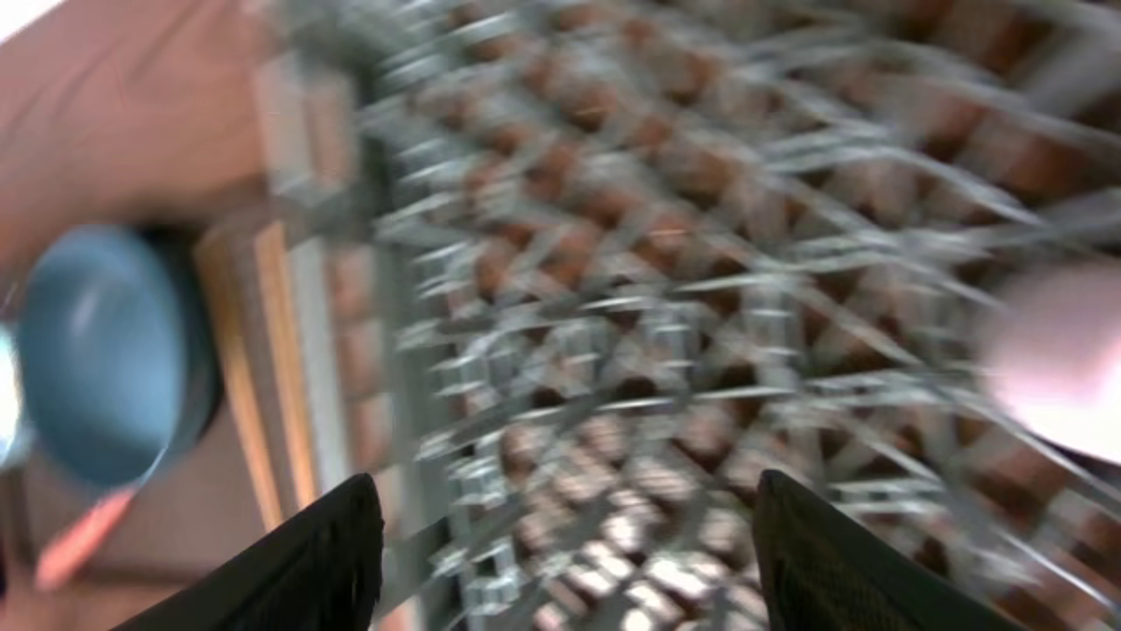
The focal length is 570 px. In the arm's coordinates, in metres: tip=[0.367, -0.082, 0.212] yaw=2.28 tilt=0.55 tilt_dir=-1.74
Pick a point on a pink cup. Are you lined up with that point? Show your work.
Pink cup: pixel (1060, 358)
Spot straight below the gripper: (707, 377)
Error right in the image ≈ 0.142 m
Error up in the image ≈ 0.015 m
Image right, in the arm's axes = (cos(yaw), sin(yaw)) = (cos(2.28), sin(2.28)) = (-0.651, 0.759)
Image up, in the arm's axes = (-sin(yaw), cos(yaw)) = (-0.759, -0.651)
Move = error right × image right + error up × image up = 0.142 × (-0.651, 0.759) + 0.015 × (-0.759, -0.651) = (-0.104, 0.098) m
Target = tip + move = (0.367, -0.082) + (-0.104, 0.098) = (0.263, 0.016) m
Length of the move = √((-0.104)² + 0.098²) = 0.143 m
Lined up (within 0.02 m)? 0.143 ≥ 0.02, so no
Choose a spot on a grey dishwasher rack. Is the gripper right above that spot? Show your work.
Grey dishwasher rack: pixel (703, 316)
Spot straight below the gripper: (707, 377)
Error right in the image ≈ -0.002 m
Error up in the image ≈ 0.031 m
Image right, in the arm's axes = (cos(yaw), sin(yaw)) = (cos(2.28), sin(2.28)) = (-0.651, 0.759)
Image up, in the arm's axes = (-sin(yaw), cos(yaw)) = (-0.759, -0.651)
Move = error right × image right + error up × image up = -0.002 × (-0.651, 0.759) + 0.031 × (-0.759, -0.651) = (-0.022, -0.022) m
Target = tip + move = (0.367, -0.082) + (-0.022, -0.022) = (0.345, -0.104) m
Length of the move = √((-0.022)² + (-0.022)²) = 0.031 m
Lined up (within 0.02 m)? 0.031 ≥ 0.02, so no
